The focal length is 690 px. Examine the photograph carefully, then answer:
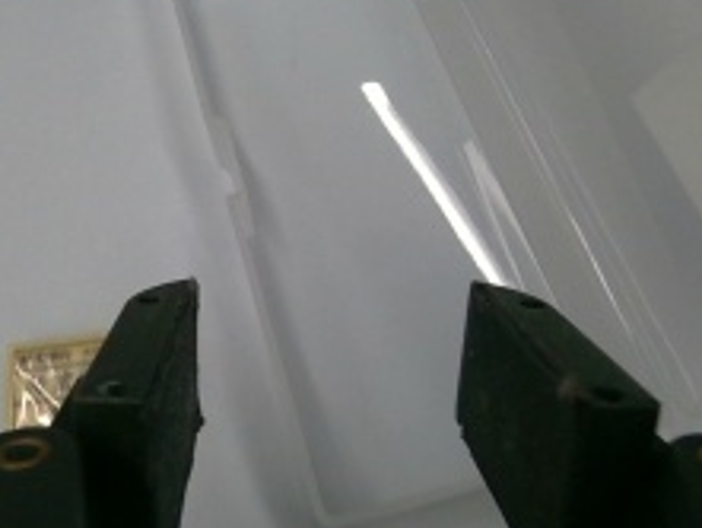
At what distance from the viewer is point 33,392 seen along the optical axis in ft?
0.460

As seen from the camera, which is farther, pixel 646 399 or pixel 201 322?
pixel 201 322

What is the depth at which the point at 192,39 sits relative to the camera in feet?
0.648

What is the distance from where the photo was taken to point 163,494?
0.250 feet

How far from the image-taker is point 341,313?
0.164 metres

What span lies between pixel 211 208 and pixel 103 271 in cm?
3.2

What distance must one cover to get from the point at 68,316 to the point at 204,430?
44 millimetres

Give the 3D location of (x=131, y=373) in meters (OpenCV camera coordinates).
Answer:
(-0.025, 0.012, 0.075)

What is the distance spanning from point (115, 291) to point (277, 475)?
0.059 metres

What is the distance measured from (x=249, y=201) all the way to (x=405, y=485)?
0.256ft

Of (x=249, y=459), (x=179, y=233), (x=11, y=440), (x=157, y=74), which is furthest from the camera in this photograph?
(x=157, y=74)

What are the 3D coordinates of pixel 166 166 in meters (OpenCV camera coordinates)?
(-0.049, -0.026, 0.179)

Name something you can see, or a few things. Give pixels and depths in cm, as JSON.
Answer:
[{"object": "case", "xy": [385, 256], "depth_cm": 17.2}]

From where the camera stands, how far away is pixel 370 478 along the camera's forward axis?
0.487 ft

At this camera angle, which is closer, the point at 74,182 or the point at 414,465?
the point at 414,465

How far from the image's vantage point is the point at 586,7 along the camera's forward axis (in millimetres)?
210

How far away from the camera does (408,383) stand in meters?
0.158

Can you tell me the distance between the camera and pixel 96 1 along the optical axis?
0.203 metres
